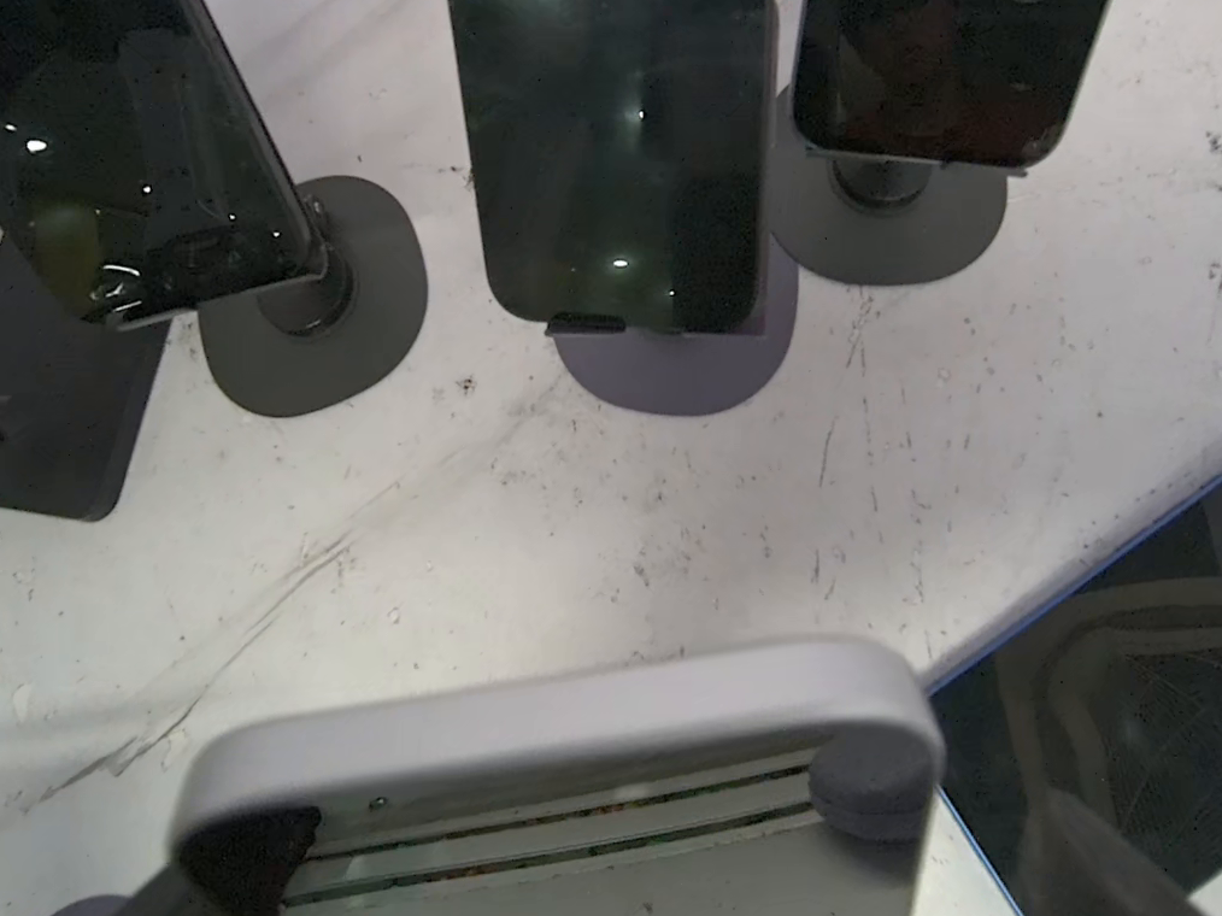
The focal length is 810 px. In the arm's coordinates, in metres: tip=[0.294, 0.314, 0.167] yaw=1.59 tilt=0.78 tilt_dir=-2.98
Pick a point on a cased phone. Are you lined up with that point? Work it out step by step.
Cased phone: at (562, 718)
Spot straight below the gripper: (644, 847)
Error right in the picture ≈ -0.002 m
Error up in the picture ≈ 0.015 m
Picture right, in the arm's axes = (cos(yaw), sin(yaw)) = (cos(1.59), sin(1.59)) = (-0.019, 1.000)
Picture up, in the arm's axes = (-sin(yaw), cos(yaw)) = (-1.000, -0.019)
Move = error right × picture right + error up × picture up = -0.002 × (-0.019, 1.000) + 0.015 × (-1.000, -0.019) = (-0.015, -0.002) m
New position = tip + move = (0.294, 0.314) + (-0.015, -0.002) = (0.279, 0.312) m
Length of the move = √((-0.015)² + (-0.002)²) = 0.015 m
Lined up (within 0.02 m)? 0.015 < 0.02, so yes
